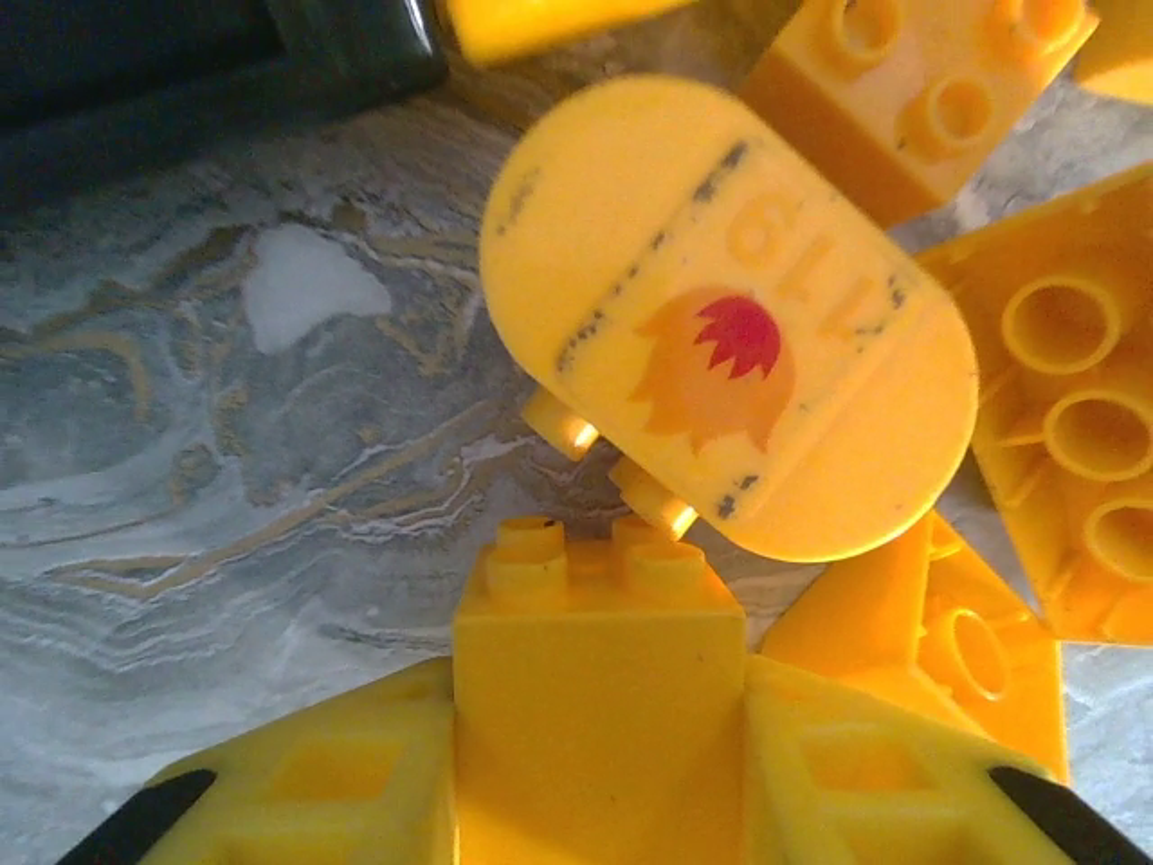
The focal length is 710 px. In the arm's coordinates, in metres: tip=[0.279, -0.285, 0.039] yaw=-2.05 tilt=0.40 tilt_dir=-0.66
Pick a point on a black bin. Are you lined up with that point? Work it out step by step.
Black bin: at (181, 71)
Going straight down, the gripper lands at: (595, 699)
Gap right in the picture ~ -0.042 m
Gap up in the picture ~ 0.072 m
Picture right, in the arm's axes = (cos(yaw), sin(yaw)) = (cos(-2.05), sin(-2.05)) = (-0.461, -0.887)
Picture up, in the arm's axes = (-sin(yaw), cos(yaw)) = (0.887, -0.461)
Move = gap right * picture right + gap up * picture up = -0.042 * (-0.461, -0.887) + 0.072 * (0.887, -0.461) = (0.083, 0.004) m
New position = tip + move = (0.279, -0.285) + (0.083, 0.004) = (0.362, -0.281) m
Length of the move = sqrt(0.083**2 + 0.004**2) = 0.083 m
Lined up (within 0.02 m)? 0.083 >= 0.02, so no
